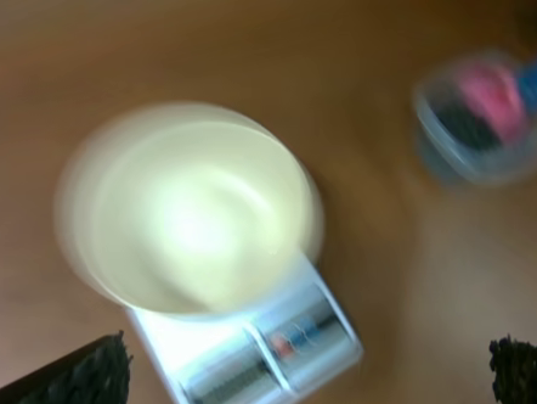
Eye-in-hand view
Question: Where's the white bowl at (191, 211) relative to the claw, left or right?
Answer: left

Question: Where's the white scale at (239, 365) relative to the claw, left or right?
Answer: left

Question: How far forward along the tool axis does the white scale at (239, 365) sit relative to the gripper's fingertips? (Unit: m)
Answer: 0.165 meters

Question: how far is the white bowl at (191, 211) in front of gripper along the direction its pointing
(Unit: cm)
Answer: 24.0 centimeters

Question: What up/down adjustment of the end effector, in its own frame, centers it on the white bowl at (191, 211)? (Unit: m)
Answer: down 0.072 meters

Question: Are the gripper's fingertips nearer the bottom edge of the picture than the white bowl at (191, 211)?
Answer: yes

